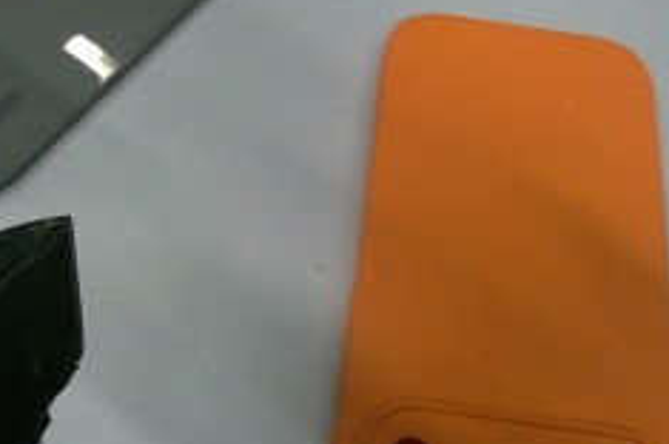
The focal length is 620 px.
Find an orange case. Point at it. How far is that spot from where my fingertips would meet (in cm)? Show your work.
Where the fingertips would meet: at (366, 238), depth ≈ 11.2 cm
Orange case: at (513, 368), depth ≈ 13.9 cm
Ahead = object depth − fingertip depth = 13.9 − 11.2 = 2.7 cm
Right of the fingertips ≈ 3.5 cm
Down from the fingertips ≈ 3.1 cm
Distance = √(ahead² + right² + down²) = √(2.7² + 3.5² + 3.1²) = 5.4 cm
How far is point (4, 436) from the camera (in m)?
0.068
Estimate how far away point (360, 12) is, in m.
0.186
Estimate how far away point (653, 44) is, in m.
0.187
